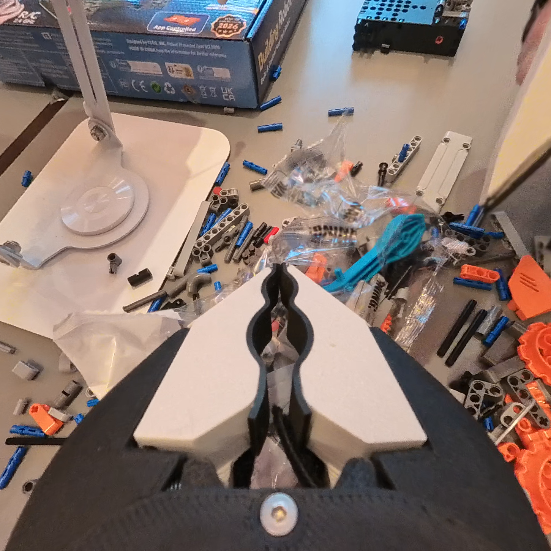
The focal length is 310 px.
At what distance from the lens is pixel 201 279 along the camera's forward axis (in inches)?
8.96

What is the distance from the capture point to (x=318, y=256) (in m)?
0.157

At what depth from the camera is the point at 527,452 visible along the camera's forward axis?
5.87 inches

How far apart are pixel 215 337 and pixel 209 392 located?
0.021m

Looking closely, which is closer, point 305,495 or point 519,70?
point 305,495

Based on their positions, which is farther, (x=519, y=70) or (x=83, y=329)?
(x=519, y=70)

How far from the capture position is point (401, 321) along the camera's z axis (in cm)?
19.1

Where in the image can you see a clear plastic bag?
[331,241]

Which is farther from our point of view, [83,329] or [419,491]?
[83,329]

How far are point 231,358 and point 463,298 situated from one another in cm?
19.1

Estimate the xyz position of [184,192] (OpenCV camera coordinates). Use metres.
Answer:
(-0.079, -0.070, 0.276)

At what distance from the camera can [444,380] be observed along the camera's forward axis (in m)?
0.185

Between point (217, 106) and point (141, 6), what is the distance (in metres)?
0.102

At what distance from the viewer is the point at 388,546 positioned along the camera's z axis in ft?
0.137

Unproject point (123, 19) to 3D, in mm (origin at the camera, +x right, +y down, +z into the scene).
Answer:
(-137, -228, 302)

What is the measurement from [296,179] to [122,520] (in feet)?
0.838

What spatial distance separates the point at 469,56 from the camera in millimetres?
329

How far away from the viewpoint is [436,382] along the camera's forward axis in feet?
0.244
